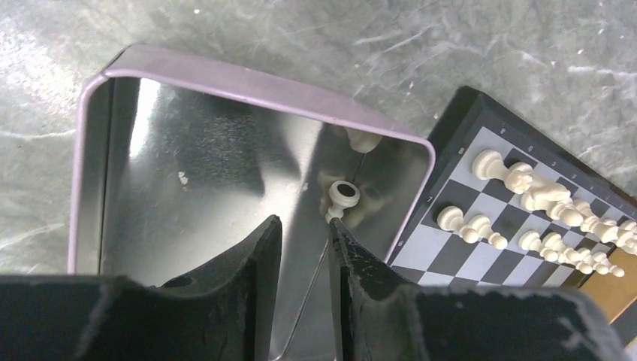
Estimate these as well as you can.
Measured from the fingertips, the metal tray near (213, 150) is 0.05 meters away.
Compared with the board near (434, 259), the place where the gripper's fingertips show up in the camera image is higher.
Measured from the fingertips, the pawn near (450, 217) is 0.09 meters away.
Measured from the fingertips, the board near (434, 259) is 0.11 meters away.
